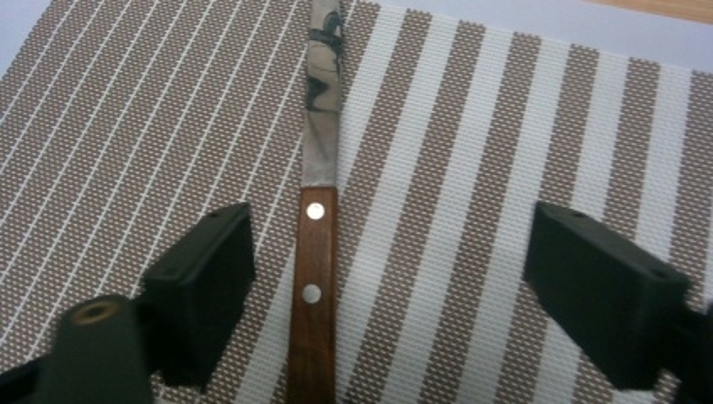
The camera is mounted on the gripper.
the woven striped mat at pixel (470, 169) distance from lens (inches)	5.3
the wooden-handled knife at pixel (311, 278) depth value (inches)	4.7
